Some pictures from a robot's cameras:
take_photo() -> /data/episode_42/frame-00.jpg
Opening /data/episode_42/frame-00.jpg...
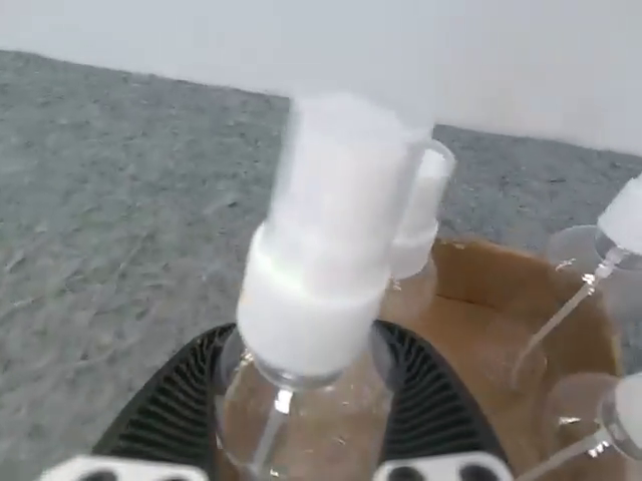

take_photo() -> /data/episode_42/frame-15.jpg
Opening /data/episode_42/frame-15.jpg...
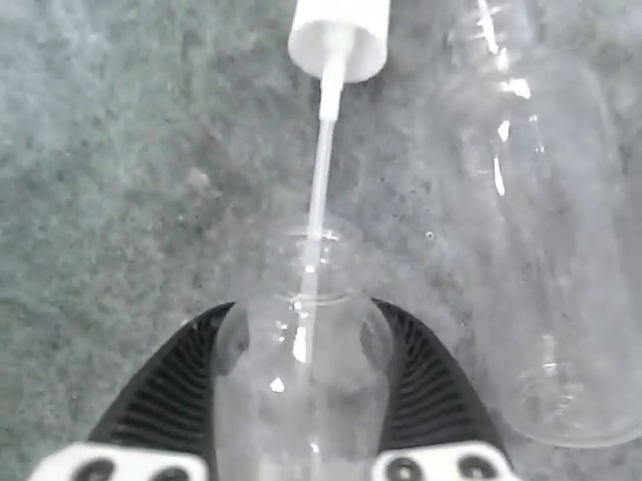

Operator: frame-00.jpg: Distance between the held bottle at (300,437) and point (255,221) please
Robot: approx 19.0 cm
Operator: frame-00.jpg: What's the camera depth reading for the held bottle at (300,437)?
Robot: Estimated at 10.1 cm.
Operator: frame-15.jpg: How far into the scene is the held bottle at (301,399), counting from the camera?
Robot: Looks like 11.5 cm.
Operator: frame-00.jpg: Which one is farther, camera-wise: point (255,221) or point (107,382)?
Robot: Looks like point (255,221).
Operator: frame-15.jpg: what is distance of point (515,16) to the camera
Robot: About 13.0 cm from the camera.
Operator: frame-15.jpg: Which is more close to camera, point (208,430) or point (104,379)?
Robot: That's point (208,430).
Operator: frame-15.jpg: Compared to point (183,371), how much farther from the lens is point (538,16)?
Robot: Around 3.1 cm deeper.
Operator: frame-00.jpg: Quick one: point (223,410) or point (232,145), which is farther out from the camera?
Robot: The farther one is point (232,145).
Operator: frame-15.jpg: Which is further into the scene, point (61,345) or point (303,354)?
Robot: Looks like point (61,345).
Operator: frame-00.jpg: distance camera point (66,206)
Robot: I'd estimate 27.6 cm.
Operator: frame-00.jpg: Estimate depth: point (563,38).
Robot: It's about 28.2 cm away.
